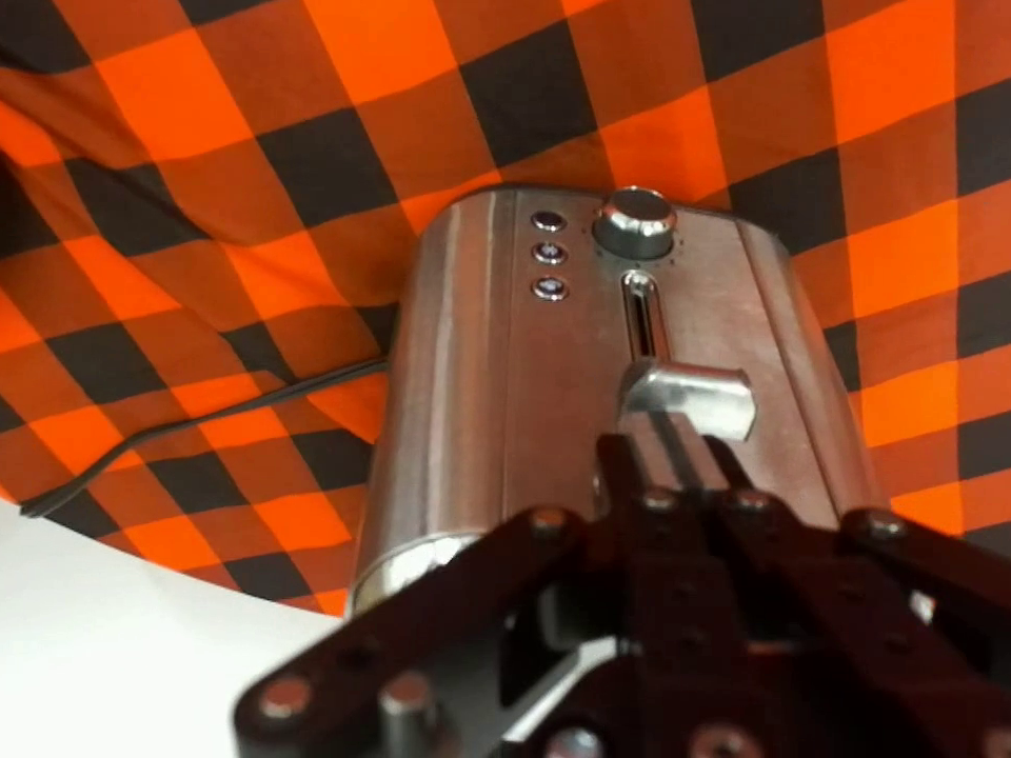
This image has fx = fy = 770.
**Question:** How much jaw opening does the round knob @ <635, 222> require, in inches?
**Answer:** 0.9 inches

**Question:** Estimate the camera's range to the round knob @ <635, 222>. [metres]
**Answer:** 0.242 metres

